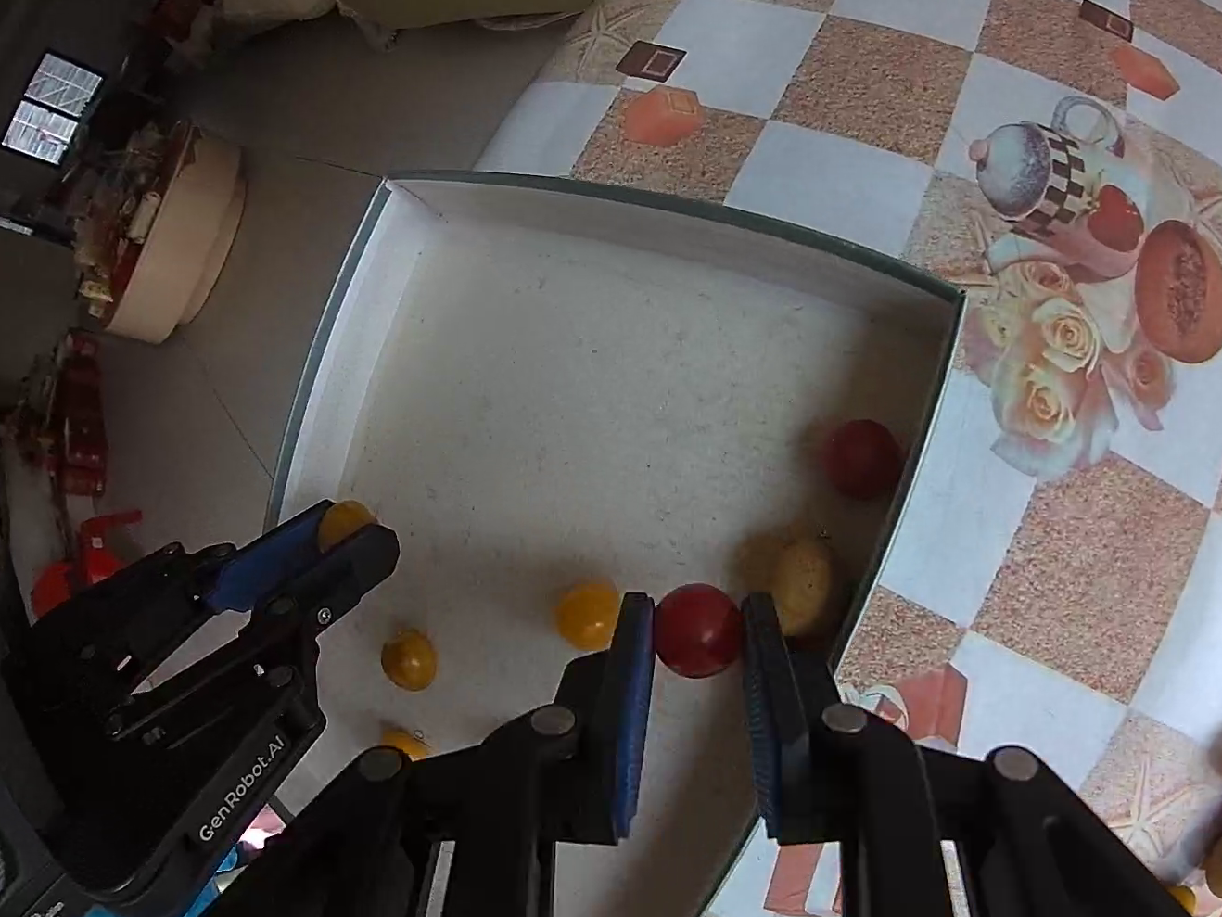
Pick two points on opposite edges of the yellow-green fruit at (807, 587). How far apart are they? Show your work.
Physical size ~ 1.5 cm
Edges: (771, 578), (831, 594)
Size in the image = sqrt((831 - 771)**2 + (594 - 578)**2) = 62 px
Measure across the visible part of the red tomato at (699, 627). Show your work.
Physical size ~ 2.0 cm
Edges: (699, 583), (699, 679)
Size in the image = 679 - 583 = 96 px
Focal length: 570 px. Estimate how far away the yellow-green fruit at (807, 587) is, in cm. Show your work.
Depth = focal length * physical size / size in the image = 570 * 1.5 / 62 = 13.8 cm
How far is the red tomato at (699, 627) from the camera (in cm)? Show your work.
Depth = focal length * physical size / size in the image = 570 * 2.0 / 96 = 11.9 cm
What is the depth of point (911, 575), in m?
0.152
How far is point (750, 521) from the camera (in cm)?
16.3
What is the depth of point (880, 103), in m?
0.166
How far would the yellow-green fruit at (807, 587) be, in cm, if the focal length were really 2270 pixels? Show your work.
Depth = focal length * physical size / size in the image = 2270 * 1.5 / 62 = 54.9 cm
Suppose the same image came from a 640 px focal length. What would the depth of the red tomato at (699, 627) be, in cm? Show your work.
Depth = focal length * physical size / size in the image = 640 * 2.0 / 96 = 13.3 cm
